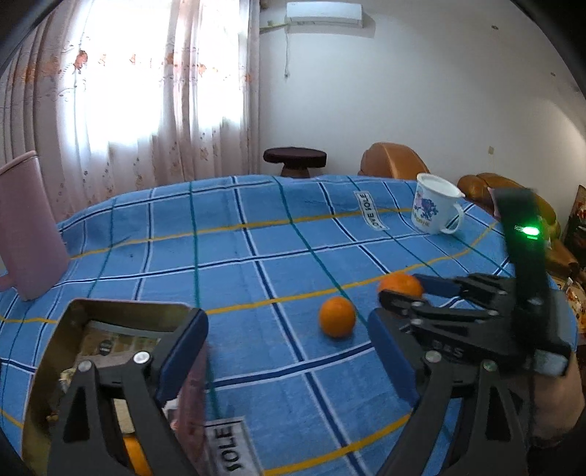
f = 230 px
Q1. Which is farther from the spot the photo was taken from, the spot at (243,248) or the spot at (146,170)?
A1. The spot at (146,170)

Q2. how far away is the spot at (185,222) from the camera in this shot
Round it.
A2. 0.33 m

Q3. Which is at a greater distance from the camera, the spot at (467,190) or the spot at (446,275)?
A3. The spot at (467,190)

Q4. What's the range from the camera to the spot at (400,257)? Round it.
A4. 0.30 m

Q5. Could you check if the spot at (304,194) is closer to the camera than 0.2 m? Write 1 for yes and 0 for no.
A5. 0

